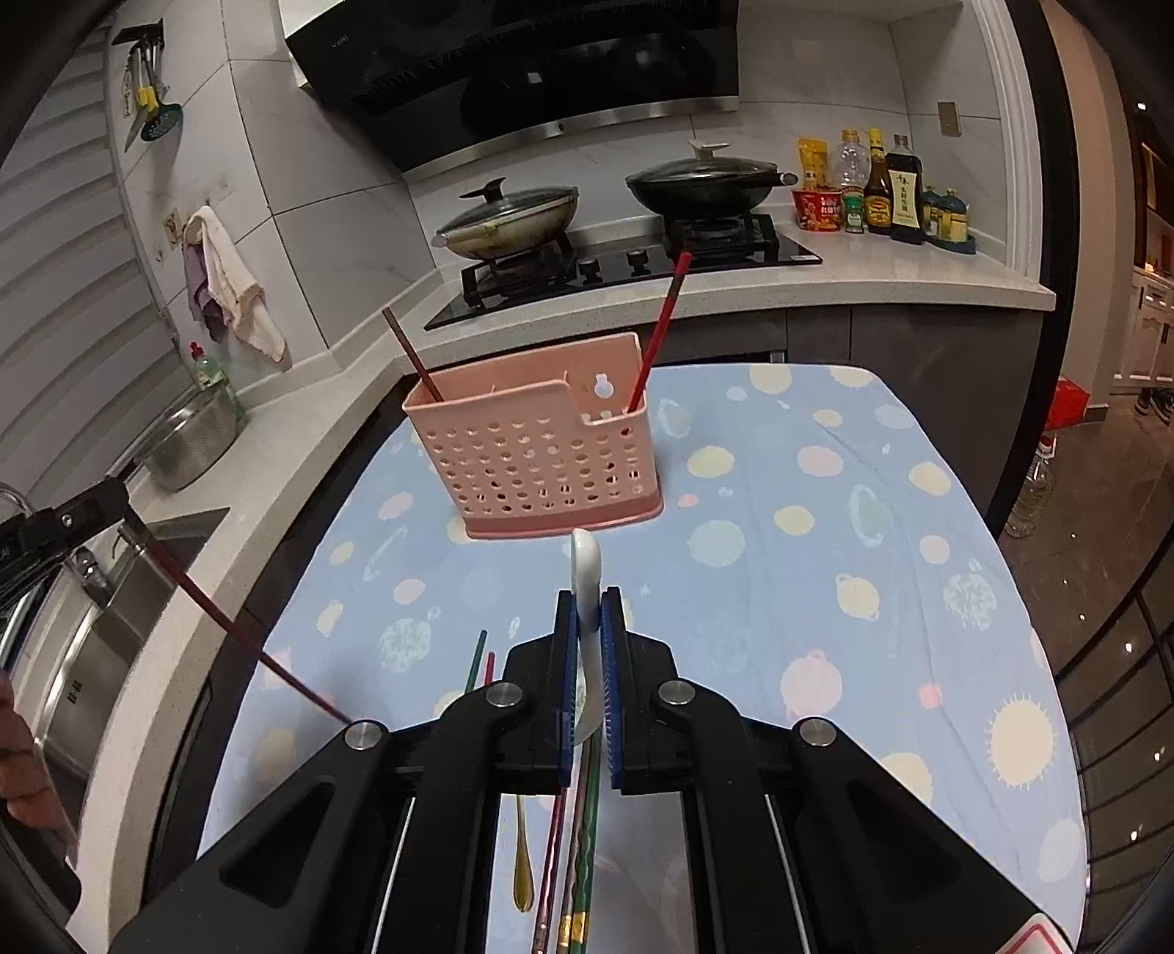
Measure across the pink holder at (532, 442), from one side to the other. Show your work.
Real size ≈ 15.8 cm
Opposite edges: (517, 354), (550, 535)
Size in pixels = √((550 - 517)² + (535 - 354)²) = 184 px
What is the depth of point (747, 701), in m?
0.25
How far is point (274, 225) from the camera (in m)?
0.56
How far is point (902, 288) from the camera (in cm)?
55.8
